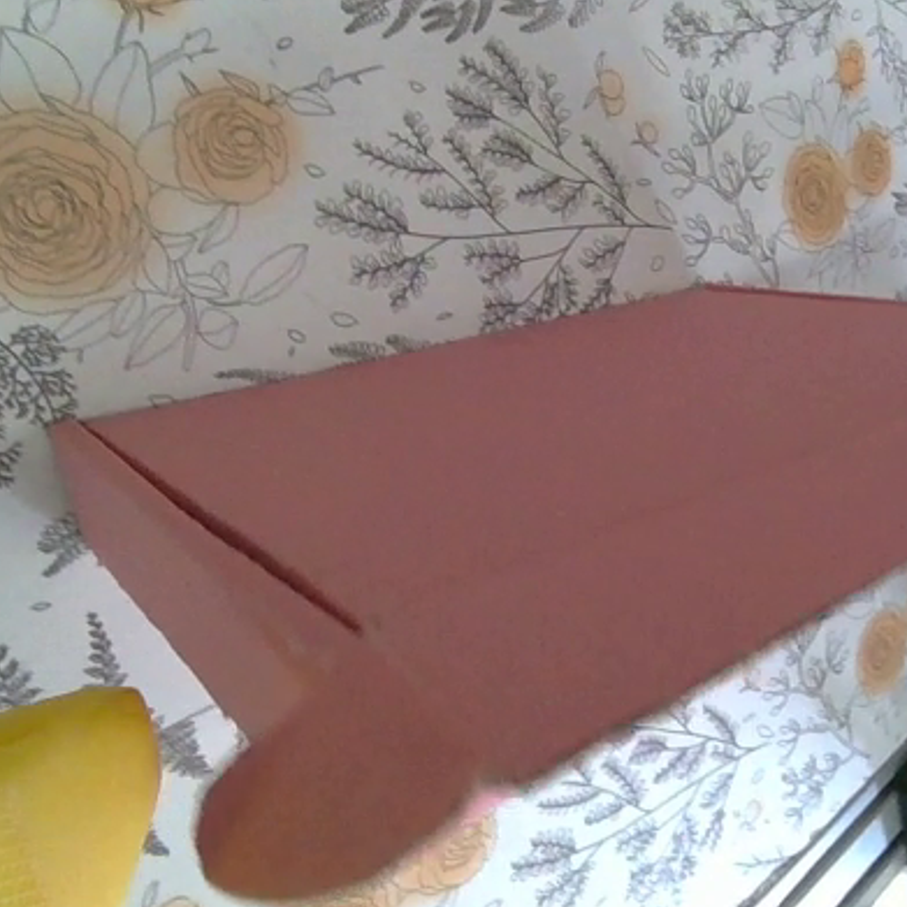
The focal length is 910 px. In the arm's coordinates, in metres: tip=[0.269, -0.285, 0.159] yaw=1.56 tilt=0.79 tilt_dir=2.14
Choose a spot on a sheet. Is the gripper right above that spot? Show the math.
Sheet: pixel (193, 112)
Spot straight below the gripper: (169, 525)
Offset right in the image ≈ 0.008 m
Offset up in the image ≈ 0.093 m
Image right, in the arm's axes = (cos(yaw), sin(yaw)) = (cos(1.56), sin(1.56)) = (0.011, 1.000)
Image up, in the arm's axes = (-sin(yaw), cos(yaw)) = (-1.000, 0.011)
Move = offset right × image right + offset up × image up = 0.008 × (0.011, 1.000) + 0.093 × (-1.000, 0.011) = (-0.093, 0.009) m
New position = tip + move = (0.269, -0.285) + (-0.093, 0.009) = (0.176, -0.276) m
Length of the move = √((-0.093)² + 0.009²) = 0.093 m
Lined up (within 0.02 m)? 0.093 ≥ 0.02, so no
